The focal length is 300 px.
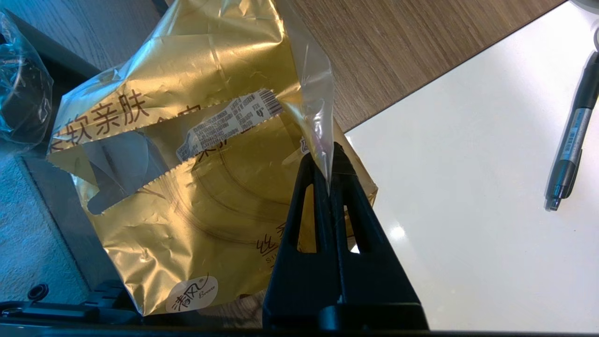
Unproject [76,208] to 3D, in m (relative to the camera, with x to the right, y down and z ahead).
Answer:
(-0.488, 0.080, 0.650)

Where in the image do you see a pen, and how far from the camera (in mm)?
(570,144), 255 mm

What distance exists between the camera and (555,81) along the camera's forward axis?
0.262m

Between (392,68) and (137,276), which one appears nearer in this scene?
(137,276)

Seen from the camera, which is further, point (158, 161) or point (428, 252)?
point (428, 252)

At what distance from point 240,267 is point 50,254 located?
0.712 metres

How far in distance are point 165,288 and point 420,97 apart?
0.773 ft

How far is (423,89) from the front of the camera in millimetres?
259

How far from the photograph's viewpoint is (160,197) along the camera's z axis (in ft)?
0.452

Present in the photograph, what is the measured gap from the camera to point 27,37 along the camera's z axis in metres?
0.382

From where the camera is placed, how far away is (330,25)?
26.4cm

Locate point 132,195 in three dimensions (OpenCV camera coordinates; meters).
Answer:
(-0.077, 0.011, 0.137)

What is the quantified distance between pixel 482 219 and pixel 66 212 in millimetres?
771

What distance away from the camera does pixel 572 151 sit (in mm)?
253

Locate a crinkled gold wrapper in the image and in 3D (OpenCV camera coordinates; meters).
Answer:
(186,186), at (-0.052, 0.007, 0.137)

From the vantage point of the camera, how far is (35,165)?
2.160ft

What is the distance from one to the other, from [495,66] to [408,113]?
9.0cm

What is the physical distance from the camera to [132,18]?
0.685 metres
